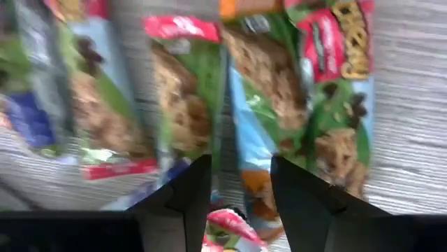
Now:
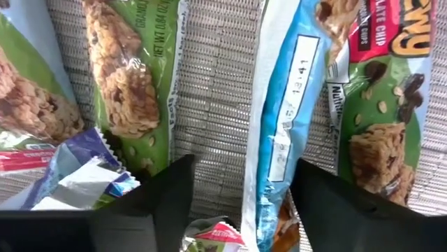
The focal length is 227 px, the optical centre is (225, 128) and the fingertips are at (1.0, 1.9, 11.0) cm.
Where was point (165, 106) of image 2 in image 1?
[215, 125]
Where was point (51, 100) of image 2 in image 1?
[129, 126]
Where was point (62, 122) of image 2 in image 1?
[135, 141]
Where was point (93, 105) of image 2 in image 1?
[159, 127]
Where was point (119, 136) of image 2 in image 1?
[181, 149]
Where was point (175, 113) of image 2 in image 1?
[222, 129]
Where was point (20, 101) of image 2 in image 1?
[109, 128]
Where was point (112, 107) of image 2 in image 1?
[176, 128]
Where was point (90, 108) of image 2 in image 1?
[155, 129]
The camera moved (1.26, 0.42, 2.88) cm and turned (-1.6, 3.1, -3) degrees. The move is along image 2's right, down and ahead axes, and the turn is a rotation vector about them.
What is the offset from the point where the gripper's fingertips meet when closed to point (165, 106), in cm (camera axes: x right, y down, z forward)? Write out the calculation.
Same point in image 1: (215, 125)
Lens distortion: small
With the camera's turn undone = (215, 125) rotated by (1.6, -3.1, 3) degrees = (203, 118)
Shift in x = 203 − 165 = 38 px
Pixels from centre = 203 − 225 = -22 px
Depth = (focal length × move right − pixels from centre × move ahead) / shift = (227 × 1.26 − (-22) × 2.88) / 38 = (286.02 − (-63.36)) / 38 = 349.38 / 38 = 9.2 cm
Right of the camera = (x − centre x) × depth / focal length = (165 − 225) × 9.2 / 227 = -2.4 cm
Down from the camera = (y − centre y) × depth / focal length = (106 − 128) × 9.2 / 227 = -0.9 cm
From the fingertips = (right, down, depth) − fingertips = (-2.4, -0.9, 9.2) − (1.0, 1.9, 11.0) = (-3.4, -2.8, -1.8) cm
Would the fingertips close on that exact spot? no
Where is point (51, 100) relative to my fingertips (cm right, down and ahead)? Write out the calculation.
Same point in image 1: (129, 126)
Lens distortion: small
With the camera's turn undone = (129, 126) rotated by (1.6, -3.1, 3) degrees = (114, 114)
Shift in x = 114 − 51 = 63 px
Pixels from centre = 114 − 225 = -111 px
Depth = (focal length × move right − pixels from centre × move ahead) / shift = (227 × 1.26 − (-111) × 2.88) / 63 = (286.02 − (-319.68)) / 63 = 605.7 / 63 = 9.6 cm
Right of the camera = (x − centre x) × depth / focal length = (51 − 225) × 9.6 / 227 = -7.4 cm
Down from the camera = (y − centre y) × depth / focal length = (100 − 128) × 9.6 / 227 = -1.2 cm
From the fingertips = (right, down, depth) − fingertips = (-7.4, -1.2, 9.6) − (1.0, 1.9, 11.0) = (-8.4, -3.1, -1.4) cm
Would the fingertips close on that exact spot? no
